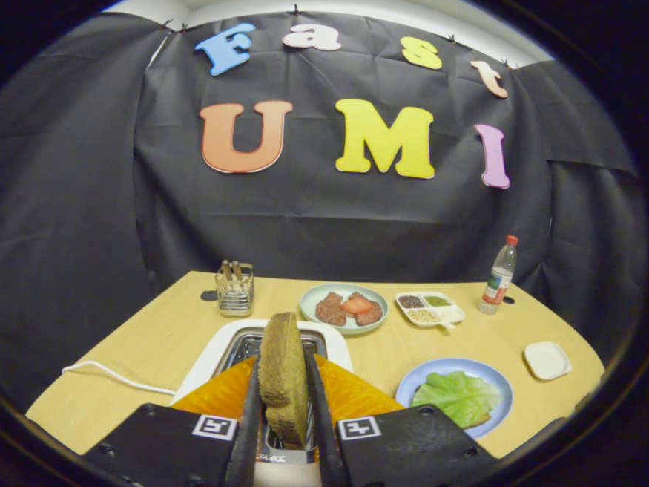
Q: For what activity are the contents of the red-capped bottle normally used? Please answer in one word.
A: Drinking
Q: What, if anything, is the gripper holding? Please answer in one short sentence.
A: The gripper is holding a slice of bread.
Q: Could you estimate how far the white toaster located at (218,348) is from the camera? Tell me briefly.
A: 16.6 cm, roughly.
Q: Which is nearer to us in this shot, the green lettuce leaf located at (457,397) or the plastic bottle located at (499,275)? Answer in a sentence.
A: I'd say the green lettuce leaf.
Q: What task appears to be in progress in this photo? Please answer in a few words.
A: Preparing toast or a sandwich.
